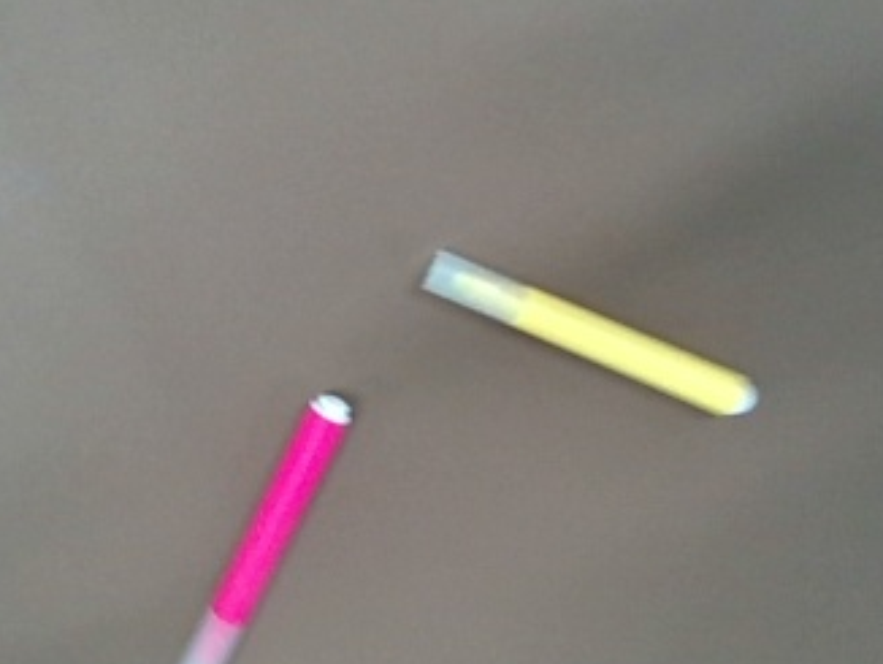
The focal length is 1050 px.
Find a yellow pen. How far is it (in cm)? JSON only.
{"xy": [713, 388], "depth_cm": 39.7}
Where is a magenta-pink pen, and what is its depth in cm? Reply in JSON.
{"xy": [299, 475], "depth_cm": 39.8}
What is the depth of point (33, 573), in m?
0.412
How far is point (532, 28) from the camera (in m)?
0.368
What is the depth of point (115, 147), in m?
0.372
